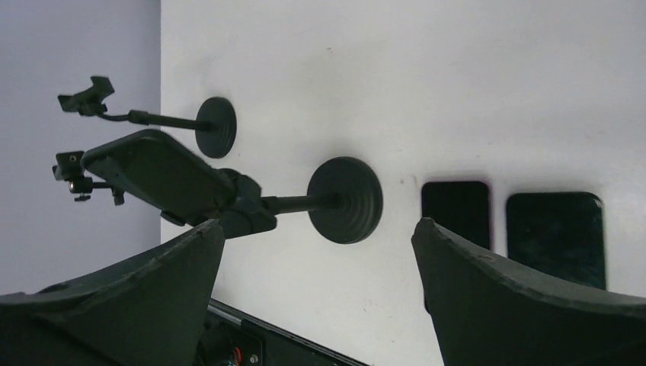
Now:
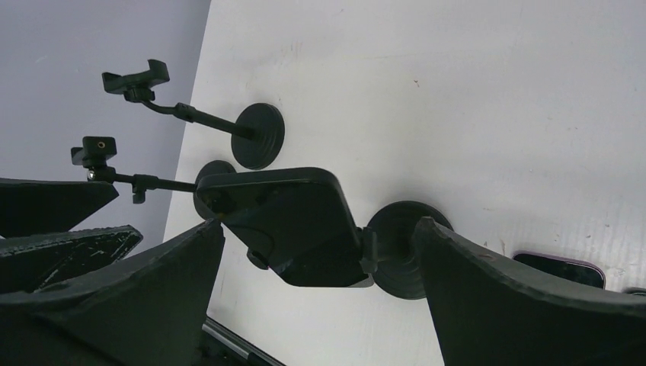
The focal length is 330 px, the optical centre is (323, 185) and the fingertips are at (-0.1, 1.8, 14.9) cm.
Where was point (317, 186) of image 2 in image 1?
[152, 142]
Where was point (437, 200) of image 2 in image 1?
[359, 151]
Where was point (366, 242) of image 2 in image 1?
[241, 187]
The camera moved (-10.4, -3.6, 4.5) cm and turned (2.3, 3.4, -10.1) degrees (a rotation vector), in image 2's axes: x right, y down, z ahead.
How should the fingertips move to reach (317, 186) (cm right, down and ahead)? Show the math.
Match in image 1: (152, 142)
Lens distortion: small
Without the rotation = (152, 142) rotated by (-2.3, -3.4, 10.1) degrees = (137, 122)
Disparity in x = 137 − 317 = -180 px
Pixels from centre = 137 − 323 = -186 px
Depth = (focal length × move right − pixels from centre × move ahead) / disparity = (330 × (-10.4) − (-186) × 4.5) / (-180) = (-3432 − (-837)) / (-180) = -2595 / (-180) = 14.4 cm
Right of the camera = (x − centre x) × depth / focal length = (317 − 323) × 14.4 / 330 = -0.3 cm
Down from the camera = (y − centre y) × depth / focal length = (186 − 185) × 14.4 / 330 = 0.0 cm
Offset = (right, down, depth) − fingertips = (-0.3, 0.0, 14.4) − (-0.1, 1.8, 14.9) = (-0.2, -1.8, -0.5) cm
Between the fingers? maybe
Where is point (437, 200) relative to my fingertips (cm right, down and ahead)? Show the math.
Match in image 1: (359, 151)
Lens distortion: small
Without the rotation = (359, 151) rotated by (-2.3, -3.4, 10.1) degrees = (344, 169)
Disparity in x = 344 − 437 = -93 px
Pixels from centre = 344 − 323 = 21 px
Depth = (focal length × move right − pixels from centre × move ahead) / disparity = (330 × (-10.4) − 21 × 4.5) / (-93) = (-3432 − 94.5) / (-93) = -3526.5 / (-93) = 37.9 cm
Right of the camera = (x − centre x) × depth / focal length = (437 − 323) × 37.9 / 330 = 13.1 cm
Down from the camera = (y − centre y) × depth / focal length = (200 − 185) × 37.9 / 330 = 1.7 cm
Offset = (right, down, depth) − fingertips = (13.1, 1.7, 37.9) − (-0.1, 1.8, 14.9) = (13.2, -0.1, 23.0) cm
Between the fingers? no
